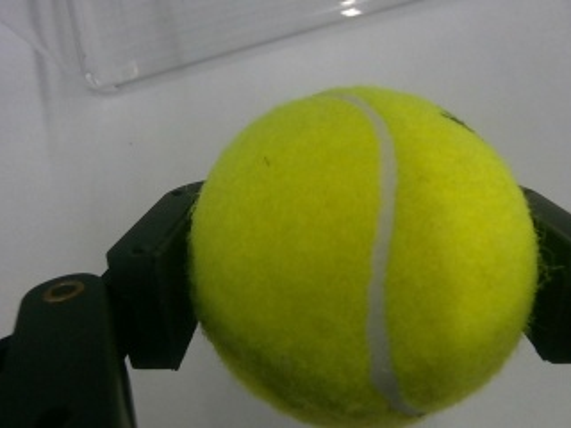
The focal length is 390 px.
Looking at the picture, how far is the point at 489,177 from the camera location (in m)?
0.07

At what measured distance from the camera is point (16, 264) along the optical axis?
0.631 ft

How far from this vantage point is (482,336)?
0.197 ft

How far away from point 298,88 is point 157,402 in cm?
15.7

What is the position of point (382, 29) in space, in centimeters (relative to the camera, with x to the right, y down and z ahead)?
(4.9, -9.2, 18.9)

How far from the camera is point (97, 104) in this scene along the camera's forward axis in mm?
201

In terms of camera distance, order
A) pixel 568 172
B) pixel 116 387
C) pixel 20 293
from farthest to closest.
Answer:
pixel 20 293 > pixel 568 172 > pixel 116 387

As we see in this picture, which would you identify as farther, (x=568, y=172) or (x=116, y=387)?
(x=568, y=172)

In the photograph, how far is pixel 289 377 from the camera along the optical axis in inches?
2.44

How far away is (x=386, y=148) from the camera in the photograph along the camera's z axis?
6.3 centimetres

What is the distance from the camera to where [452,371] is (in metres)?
0.06

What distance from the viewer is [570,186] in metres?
0.17

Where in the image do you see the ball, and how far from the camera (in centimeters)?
(364, 255), 5.9 centimeters

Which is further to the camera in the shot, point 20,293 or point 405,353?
point 20,293

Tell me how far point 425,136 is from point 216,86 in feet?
0.50

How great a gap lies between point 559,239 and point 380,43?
0.480ft

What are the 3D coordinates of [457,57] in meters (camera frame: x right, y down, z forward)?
(0.084, -0.076, 0.181)
